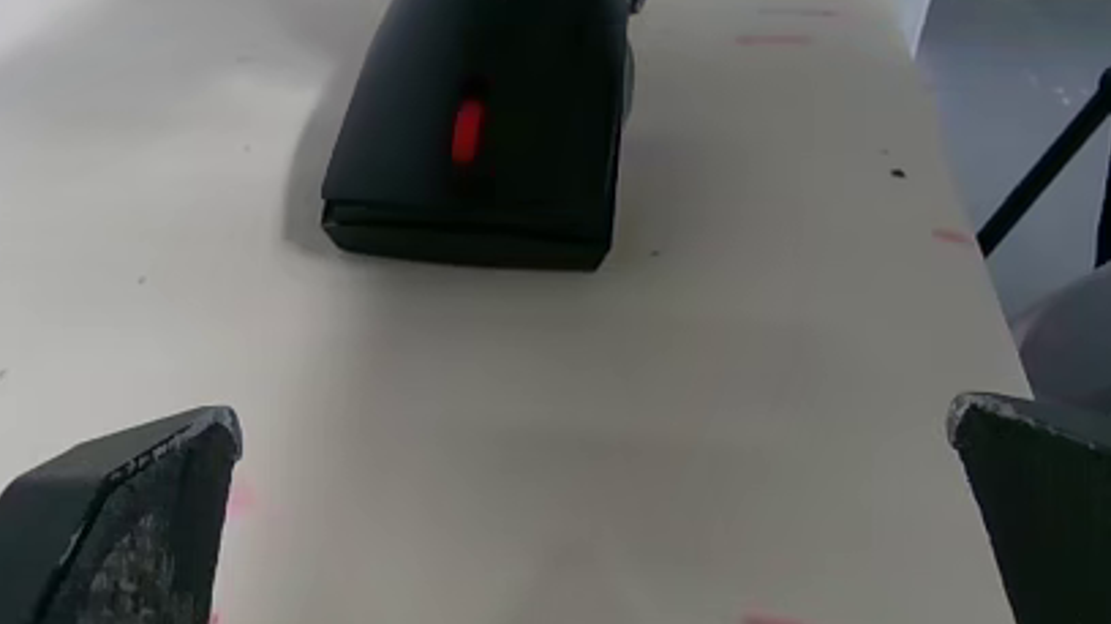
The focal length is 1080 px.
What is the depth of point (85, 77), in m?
0.29
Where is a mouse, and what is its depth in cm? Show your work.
Pixel: (480, 137)
Opposite edges: (362, 73), (626, 107)
Span in the image = √((626 - 362)² + (107 - 73)²) = 266 px
Real span ≈ 5.8 cm
Depth = focal length · real span / span in the image = 1080 · 5.8 / 266 = 23.5 cm
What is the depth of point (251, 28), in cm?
31.6
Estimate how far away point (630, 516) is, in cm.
17.5
